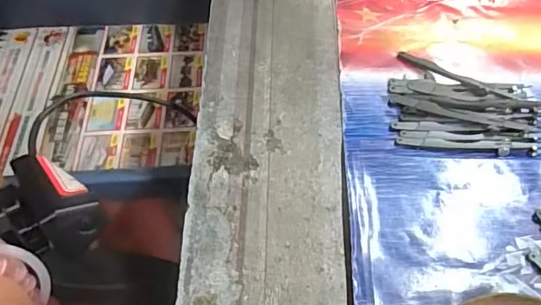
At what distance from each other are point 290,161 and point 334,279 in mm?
85

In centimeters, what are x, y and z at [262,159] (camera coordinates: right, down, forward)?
(-0.4, 0.4, 33.0)

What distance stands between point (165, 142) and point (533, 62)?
1.278 feet

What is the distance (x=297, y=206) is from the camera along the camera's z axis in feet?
1.018

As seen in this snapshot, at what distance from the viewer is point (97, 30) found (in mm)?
668

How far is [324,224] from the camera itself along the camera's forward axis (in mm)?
301

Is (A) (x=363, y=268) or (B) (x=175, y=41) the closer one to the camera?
(A) (x=363, y=268)

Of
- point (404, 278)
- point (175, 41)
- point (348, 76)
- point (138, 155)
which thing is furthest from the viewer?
point (175, 41)

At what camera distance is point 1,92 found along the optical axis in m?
0.613

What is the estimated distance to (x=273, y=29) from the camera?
0.400 meters

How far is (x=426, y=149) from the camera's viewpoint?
322 mm

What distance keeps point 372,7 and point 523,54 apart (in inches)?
5.26

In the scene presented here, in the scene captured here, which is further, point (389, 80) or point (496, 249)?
point (389, 80)

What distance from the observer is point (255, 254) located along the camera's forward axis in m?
0.295

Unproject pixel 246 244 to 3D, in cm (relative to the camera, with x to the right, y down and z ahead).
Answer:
(-1.3, 5.6, 29.8)

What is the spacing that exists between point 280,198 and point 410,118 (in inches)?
4.38

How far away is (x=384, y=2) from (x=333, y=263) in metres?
0.237

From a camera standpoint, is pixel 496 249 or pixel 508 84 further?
pixel 508 84

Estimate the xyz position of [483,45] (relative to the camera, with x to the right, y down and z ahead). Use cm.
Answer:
(17.8, -8.9, 37.3)

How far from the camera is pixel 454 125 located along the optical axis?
12.88 inches

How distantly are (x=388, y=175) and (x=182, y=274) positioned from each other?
0.466 feet

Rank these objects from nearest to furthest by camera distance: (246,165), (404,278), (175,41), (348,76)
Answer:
(404,278)
(246,165)
(348,76)
(175,41)

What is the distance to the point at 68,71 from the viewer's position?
62.9cm
